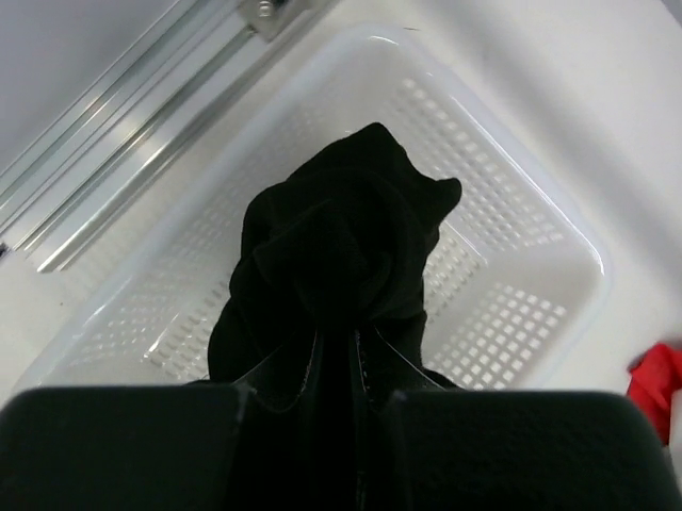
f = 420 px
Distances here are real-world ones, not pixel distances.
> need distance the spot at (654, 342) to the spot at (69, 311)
I get 563 millimetres.
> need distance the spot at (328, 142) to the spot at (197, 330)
I get 196 millimetres.
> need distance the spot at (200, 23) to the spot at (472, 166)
I get 236 millimetres.
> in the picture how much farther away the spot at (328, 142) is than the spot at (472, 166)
Close to 49 millimetres.
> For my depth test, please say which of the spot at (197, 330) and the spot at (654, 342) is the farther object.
The spot at (654, 342) is farther.
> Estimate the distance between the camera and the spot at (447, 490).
Estimated at 29 millimetres.
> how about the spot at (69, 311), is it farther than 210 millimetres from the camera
Yes.
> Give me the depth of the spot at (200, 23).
Estimated at 321 millimetres.
